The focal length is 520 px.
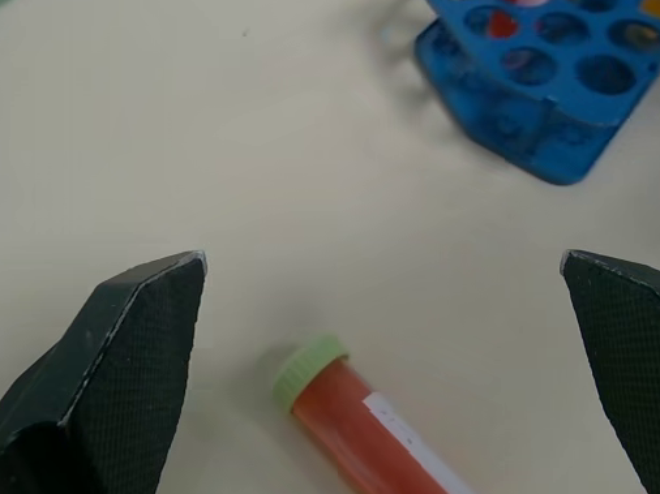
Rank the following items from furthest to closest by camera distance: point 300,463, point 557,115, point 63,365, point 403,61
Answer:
point 403,61 > point 557,115 > point 300,463 > point 63,365

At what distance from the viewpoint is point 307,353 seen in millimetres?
190

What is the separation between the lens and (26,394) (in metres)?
0.059

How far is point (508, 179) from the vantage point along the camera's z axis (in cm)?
26.2

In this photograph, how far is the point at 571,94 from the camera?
23.3 centimetres

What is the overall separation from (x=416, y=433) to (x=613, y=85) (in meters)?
0.191

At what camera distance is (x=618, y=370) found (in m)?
0.083

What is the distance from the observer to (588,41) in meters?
0.252

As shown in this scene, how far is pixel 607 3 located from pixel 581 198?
0.373 ft

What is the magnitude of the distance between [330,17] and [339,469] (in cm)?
27.1

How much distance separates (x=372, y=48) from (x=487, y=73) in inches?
3.67

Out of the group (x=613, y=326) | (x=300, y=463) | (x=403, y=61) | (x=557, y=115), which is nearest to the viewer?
(x=613, y=326)

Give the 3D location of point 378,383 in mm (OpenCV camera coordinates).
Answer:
(20, 54, 205)

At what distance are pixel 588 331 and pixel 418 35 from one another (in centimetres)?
26.6

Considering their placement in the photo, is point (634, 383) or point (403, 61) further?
point (403, 61)

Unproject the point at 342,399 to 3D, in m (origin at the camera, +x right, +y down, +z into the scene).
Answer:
(0.005, 0.053, 0.181)

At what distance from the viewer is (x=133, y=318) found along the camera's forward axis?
0.231ft

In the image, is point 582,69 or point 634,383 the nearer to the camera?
point 634,383

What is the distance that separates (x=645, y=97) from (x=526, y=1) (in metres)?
0.093

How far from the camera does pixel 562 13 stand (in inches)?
10.33

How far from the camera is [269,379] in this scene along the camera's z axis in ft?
0.677

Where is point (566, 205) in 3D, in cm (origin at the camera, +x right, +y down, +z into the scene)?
(11.7, -2.0, 25.1)

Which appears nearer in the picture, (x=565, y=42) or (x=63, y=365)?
(x=63, y=365)
